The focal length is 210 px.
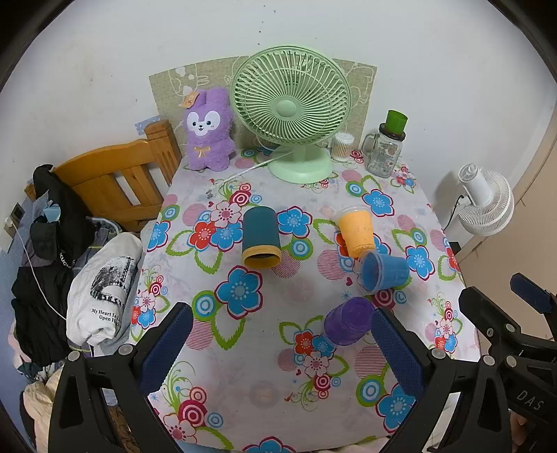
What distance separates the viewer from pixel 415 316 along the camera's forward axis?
1.078 feet

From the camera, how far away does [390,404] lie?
0.246m

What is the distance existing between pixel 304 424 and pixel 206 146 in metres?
0.614

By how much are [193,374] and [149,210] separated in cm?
67.6

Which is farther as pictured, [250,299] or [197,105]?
[197,105]

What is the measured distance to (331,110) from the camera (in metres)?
0.308

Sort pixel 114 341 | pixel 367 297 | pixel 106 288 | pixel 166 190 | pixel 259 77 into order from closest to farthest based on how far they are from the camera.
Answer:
pixel 259 77, pixel 367 297, pixel 114 341, pixel 106 288, pixel 166 190

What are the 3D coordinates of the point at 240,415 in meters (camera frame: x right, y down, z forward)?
(-0.062, 0.266, 0.248)

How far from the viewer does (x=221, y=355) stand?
0.303 metres

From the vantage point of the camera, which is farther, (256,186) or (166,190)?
(166,190)

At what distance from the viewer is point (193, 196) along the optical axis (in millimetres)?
493

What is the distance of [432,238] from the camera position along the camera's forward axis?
0.426 meters

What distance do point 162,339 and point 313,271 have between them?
328 millimetres

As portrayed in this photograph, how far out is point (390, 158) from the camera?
472 mm

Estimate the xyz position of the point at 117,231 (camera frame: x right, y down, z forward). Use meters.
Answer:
(-0.718, -0.051, 0.742)

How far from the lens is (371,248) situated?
359 mm

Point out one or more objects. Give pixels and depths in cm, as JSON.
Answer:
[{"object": "orange cup", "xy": [355, 230], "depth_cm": 36.3}, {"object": "blue cup", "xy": [383, 271], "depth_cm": 30.6}, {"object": "green desk fan", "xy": [291, 107], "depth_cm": 30.7}, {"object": "purple plush rabbit", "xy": [208, 131], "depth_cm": 45.4}, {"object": "purple cup", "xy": [348, 321], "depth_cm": 25.6}, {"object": "wooden chair", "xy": [118, 181], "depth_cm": 62.0}]

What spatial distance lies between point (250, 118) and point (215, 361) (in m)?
0.445
